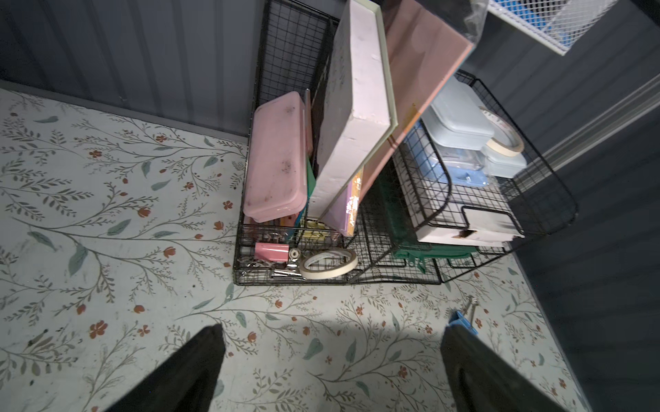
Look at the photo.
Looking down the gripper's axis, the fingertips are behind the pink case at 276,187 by 21.9 cm.
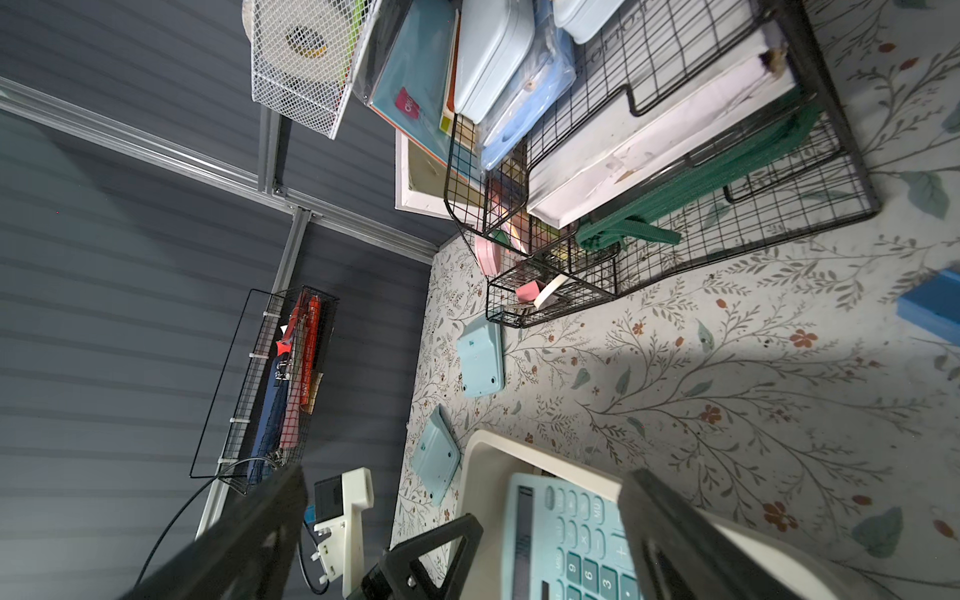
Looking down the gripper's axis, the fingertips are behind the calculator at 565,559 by 9.7 cm.
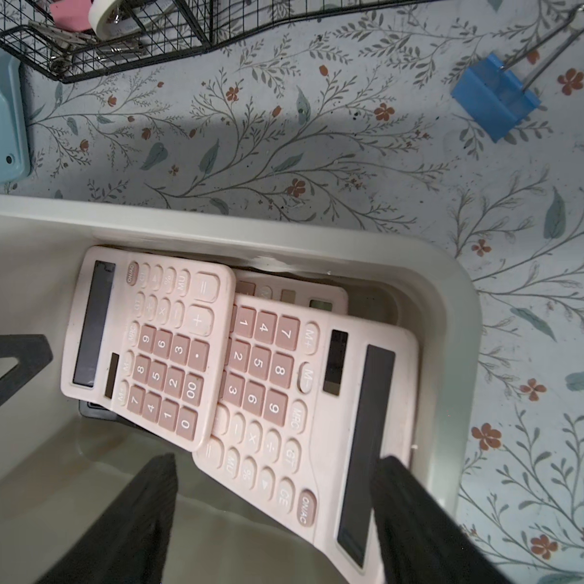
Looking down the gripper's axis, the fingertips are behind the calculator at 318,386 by 7.6 cm.
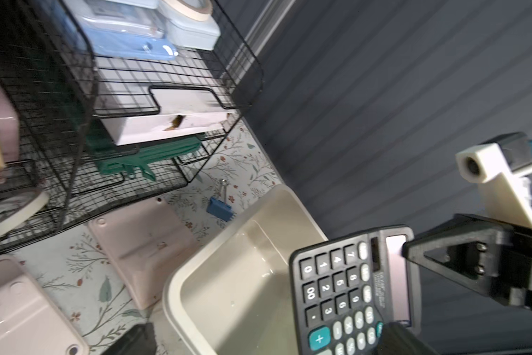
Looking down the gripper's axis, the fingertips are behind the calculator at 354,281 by 10.4 cm.
